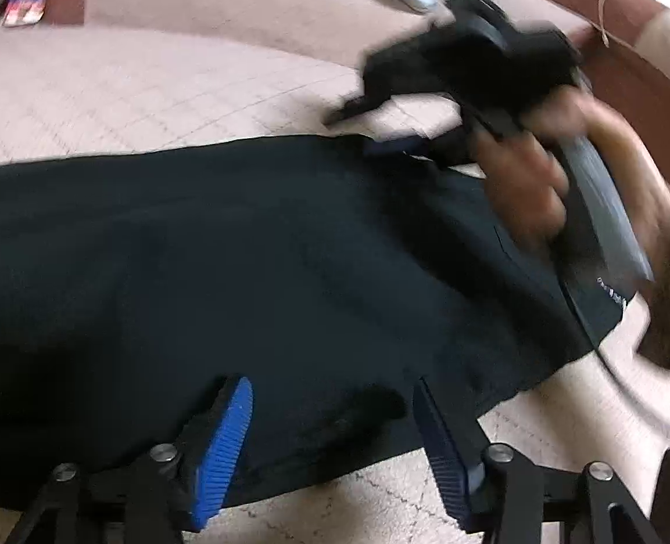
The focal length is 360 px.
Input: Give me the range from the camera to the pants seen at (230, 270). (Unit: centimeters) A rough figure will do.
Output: About 14 centimeters from the camera.
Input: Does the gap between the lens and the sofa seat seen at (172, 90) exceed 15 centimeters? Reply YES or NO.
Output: YES
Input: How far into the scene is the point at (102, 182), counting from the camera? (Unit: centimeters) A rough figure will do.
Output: I'd estimate 15 centimeters.
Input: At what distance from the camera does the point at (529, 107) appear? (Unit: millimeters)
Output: Maybe 157 millimeters.
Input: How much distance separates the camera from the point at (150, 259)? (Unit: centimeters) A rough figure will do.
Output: It's about 13 centimeters away.
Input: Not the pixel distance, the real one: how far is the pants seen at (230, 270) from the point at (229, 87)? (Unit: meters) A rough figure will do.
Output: Looks like 0.22 meters.
